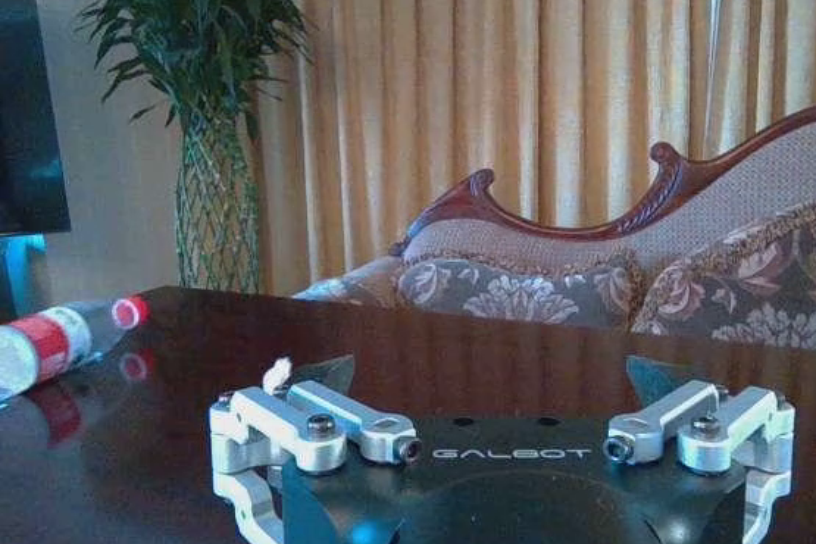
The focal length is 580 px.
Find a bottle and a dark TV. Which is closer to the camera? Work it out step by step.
Bottle: at (44, 344), depth ≈ 53.1 cm
Dark TV: at (34, 208), depth ≈ 211.5 cm
Depths: 53.1 < 211.5
Closer: bottle
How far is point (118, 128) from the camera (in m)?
2.613
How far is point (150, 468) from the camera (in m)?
0.399
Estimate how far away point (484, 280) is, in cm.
164.9
